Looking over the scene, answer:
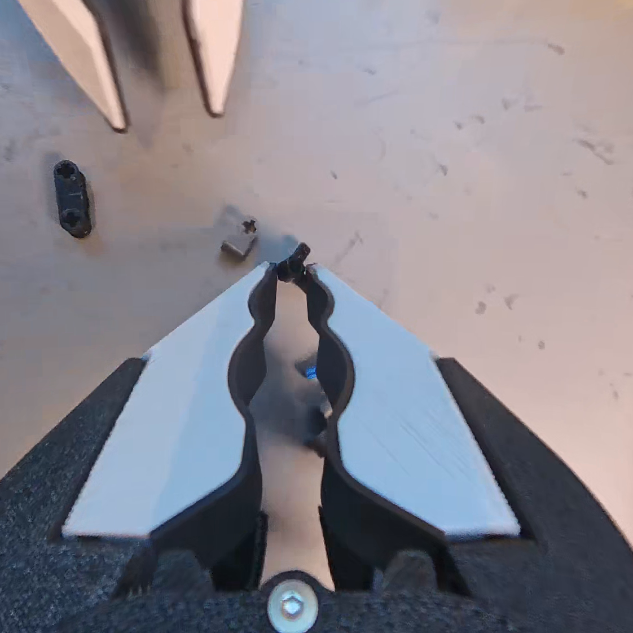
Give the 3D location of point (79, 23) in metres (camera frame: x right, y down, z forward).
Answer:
(-0.058, -0.072, 0.109)

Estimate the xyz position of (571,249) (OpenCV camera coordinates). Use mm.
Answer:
(100, -26, 183)

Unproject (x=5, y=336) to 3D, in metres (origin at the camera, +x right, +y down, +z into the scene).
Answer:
(-0.099, 0.006, 0.140)

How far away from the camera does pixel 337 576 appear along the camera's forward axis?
152mm

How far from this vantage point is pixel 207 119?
161 millimetres

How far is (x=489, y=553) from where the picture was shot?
0.204 ft

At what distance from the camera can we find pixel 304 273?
0.500 feet

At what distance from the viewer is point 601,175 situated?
19.0 centimetres

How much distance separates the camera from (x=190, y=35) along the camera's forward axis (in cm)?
12.1

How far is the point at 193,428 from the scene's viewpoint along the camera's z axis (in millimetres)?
78

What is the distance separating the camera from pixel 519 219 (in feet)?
0.592

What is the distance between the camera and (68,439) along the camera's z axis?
75mm
